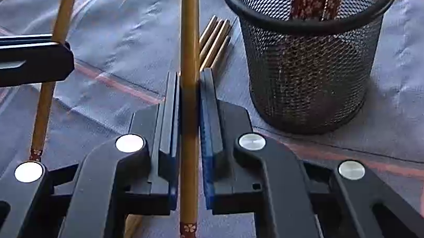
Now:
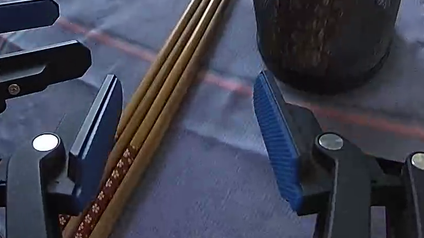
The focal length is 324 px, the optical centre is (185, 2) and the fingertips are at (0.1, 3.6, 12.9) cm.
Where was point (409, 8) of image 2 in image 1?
[385, 59]
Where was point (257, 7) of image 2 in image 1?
[250, 63]
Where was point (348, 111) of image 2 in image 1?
[324, 150]
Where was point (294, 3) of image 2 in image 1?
[282, 62]
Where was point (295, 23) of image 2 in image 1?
[283, 78]
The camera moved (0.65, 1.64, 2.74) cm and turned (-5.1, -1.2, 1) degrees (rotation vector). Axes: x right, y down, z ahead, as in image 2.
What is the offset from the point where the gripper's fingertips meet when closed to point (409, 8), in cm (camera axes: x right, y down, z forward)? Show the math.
In image 1: (385, 59)
Lens distortion: too large to triangulate
Estimated depth ≈ 16.8 cm
Right of the camera ≈ 14.0 cm
Down from the camera ≈ 0.4 cm
Offset = (right, down, depth) − fingertips = (14.0, 0.4, 16.8) − (0.1, 3.6, 12.9) = (13.9, -3.2, 3.9) cm
Would closing now pinch that exact spot? no
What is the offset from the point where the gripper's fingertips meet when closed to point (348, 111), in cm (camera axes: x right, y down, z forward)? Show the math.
In image 1: (324, 150)
Lens distortion: too large to triangulate
Estimated depth ≈ 14.1 cm
Right of the camera ≈ 8.2 cm
Down from the camera ≈ 5.5 cm
Offset = (right, down, depth) − fingertips = (8.2, 5.5, 14.1) − (0.1, 3.6, 12.9) = (8.1, 1.9, 1.2) cm
Would closing now pinch that exact spot? no
